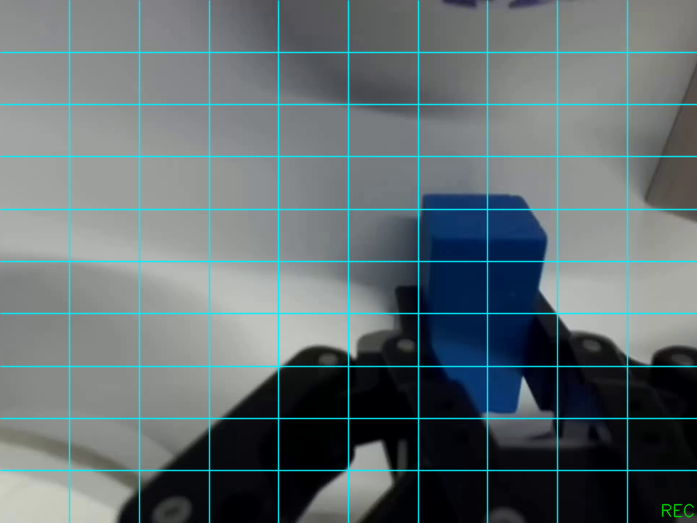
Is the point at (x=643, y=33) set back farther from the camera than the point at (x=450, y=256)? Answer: yep
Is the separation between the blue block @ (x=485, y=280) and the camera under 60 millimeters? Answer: nope
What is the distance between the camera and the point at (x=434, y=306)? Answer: 146 millimeters
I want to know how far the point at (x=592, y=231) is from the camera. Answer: 185 millimeters
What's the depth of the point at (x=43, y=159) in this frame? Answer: 172 millimeters
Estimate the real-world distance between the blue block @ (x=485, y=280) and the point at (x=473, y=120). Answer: 60 millimeters
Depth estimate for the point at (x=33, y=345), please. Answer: 188 millimeters
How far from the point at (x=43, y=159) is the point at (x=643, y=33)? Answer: 195 millimeters
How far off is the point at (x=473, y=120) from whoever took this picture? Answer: 173 millimeters
